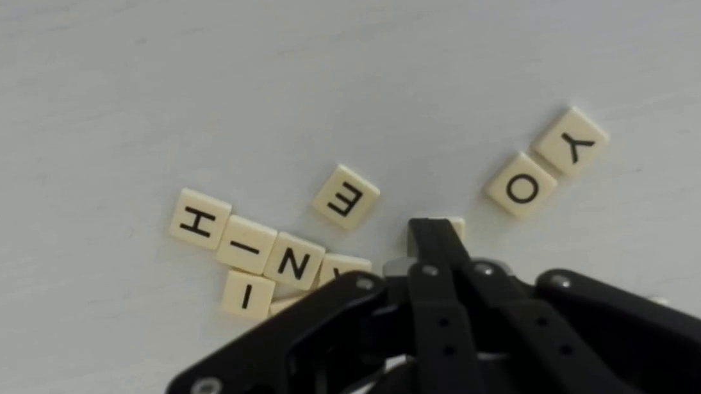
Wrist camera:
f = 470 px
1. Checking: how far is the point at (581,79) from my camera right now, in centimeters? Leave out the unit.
15.6
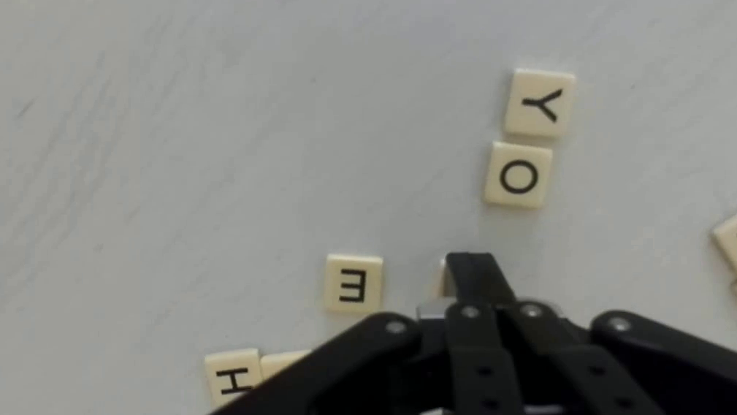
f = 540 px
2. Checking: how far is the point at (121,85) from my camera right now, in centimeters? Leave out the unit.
16.5
